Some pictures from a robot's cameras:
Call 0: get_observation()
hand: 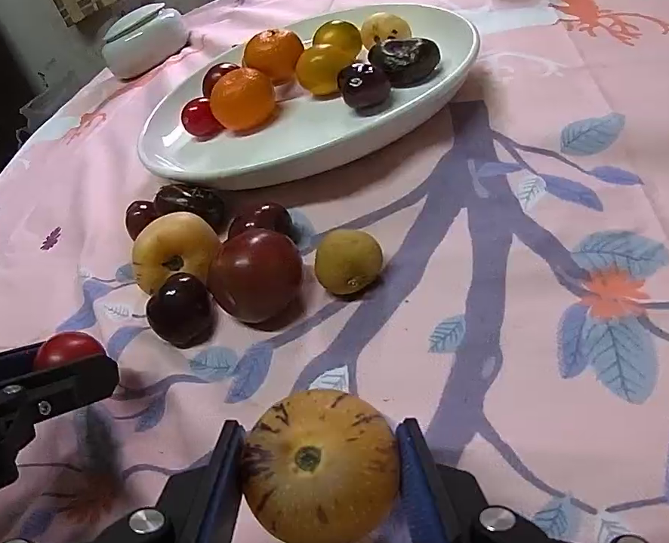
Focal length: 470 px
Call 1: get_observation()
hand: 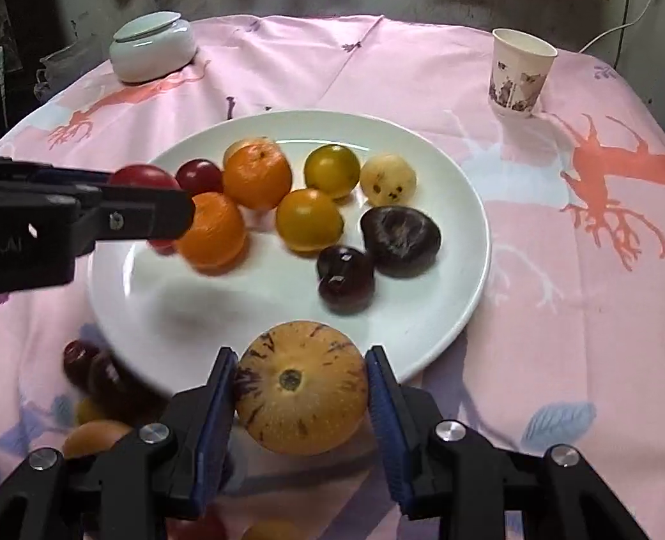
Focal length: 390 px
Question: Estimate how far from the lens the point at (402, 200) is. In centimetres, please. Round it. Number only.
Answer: 26

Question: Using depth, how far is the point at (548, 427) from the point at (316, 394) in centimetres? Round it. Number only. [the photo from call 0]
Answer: 8

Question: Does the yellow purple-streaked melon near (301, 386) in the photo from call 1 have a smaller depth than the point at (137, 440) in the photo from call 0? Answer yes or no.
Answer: Yes

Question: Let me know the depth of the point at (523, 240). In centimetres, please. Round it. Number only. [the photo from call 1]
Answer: 25

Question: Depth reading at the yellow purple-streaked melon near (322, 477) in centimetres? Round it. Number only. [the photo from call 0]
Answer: 10

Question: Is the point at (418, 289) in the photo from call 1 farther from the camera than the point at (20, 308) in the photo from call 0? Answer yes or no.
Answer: No

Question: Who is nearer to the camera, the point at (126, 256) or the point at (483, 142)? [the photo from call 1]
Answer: point at (126, 256)

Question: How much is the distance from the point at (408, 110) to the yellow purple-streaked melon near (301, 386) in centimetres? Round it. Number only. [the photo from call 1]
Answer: 35

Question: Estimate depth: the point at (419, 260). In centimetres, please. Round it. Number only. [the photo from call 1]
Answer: 23

